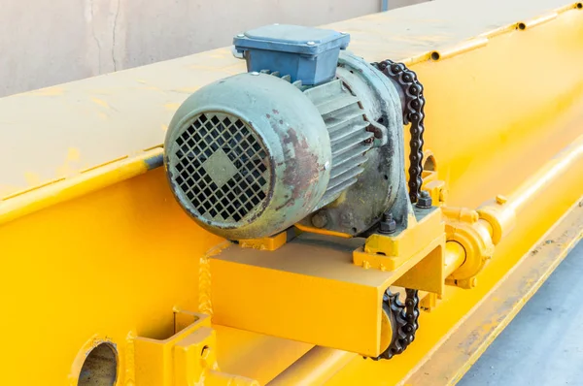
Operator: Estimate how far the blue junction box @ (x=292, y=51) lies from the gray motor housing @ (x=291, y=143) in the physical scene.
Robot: approximately 0.14 m
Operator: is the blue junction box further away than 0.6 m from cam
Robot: yes
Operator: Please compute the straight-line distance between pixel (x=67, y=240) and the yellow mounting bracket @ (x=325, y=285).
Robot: approximately 0.33 m
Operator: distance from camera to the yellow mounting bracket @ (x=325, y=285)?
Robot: approximately 1.56 m
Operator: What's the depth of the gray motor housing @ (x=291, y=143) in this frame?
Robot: approximately 1.39 m
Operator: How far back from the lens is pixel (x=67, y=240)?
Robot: approximately 1.40 m
